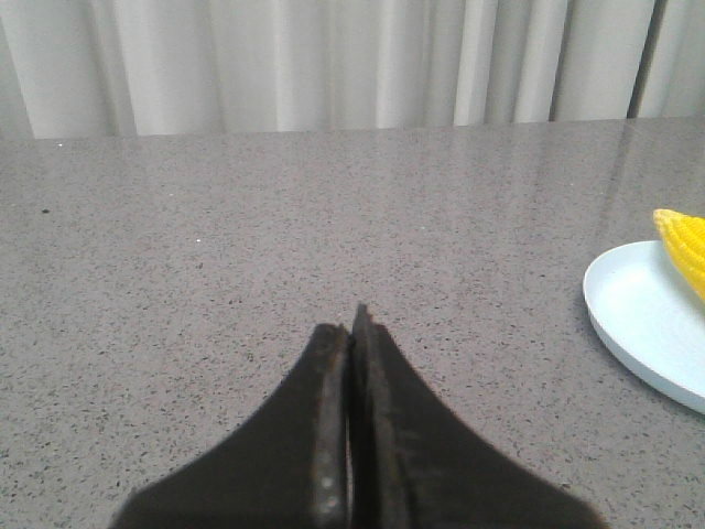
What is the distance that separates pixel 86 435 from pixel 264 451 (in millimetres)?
269

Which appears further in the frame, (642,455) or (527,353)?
(527,353)

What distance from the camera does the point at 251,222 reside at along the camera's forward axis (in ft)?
1.633

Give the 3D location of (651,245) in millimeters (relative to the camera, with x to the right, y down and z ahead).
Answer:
(230, 4, 419)

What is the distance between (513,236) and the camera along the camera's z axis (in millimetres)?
473

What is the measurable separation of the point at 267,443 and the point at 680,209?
0.551 meters

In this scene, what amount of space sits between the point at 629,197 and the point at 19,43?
68.9 centimetres

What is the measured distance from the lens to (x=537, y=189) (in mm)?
558

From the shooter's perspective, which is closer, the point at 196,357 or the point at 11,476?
the point at 11,476

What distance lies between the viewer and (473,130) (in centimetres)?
71.7

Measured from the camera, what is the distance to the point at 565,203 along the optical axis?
0.530 m

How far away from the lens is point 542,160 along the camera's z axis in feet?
2.053

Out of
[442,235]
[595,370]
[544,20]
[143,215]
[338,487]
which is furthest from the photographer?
[544,20]

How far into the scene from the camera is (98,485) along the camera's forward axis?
0.871 feet

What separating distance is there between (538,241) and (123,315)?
334 millimetres

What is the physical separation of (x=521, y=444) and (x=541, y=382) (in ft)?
0.164

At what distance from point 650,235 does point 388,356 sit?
45.2cm

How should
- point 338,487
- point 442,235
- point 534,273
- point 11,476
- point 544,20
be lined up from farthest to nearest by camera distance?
point 544,20 → point 442,235 → point 534,273 → point 11,476 → point 338,487

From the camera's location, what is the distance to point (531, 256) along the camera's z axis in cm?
44.6

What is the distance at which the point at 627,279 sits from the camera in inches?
15.92

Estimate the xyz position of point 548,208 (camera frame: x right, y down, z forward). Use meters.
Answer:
(0.186, -0.030, 0.519)

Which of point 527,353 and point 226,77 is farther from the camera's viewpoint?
point 226,77

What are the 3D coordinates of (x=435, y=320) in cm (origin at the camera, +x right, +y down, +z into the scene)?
(5.7, 5.5, 37.3)
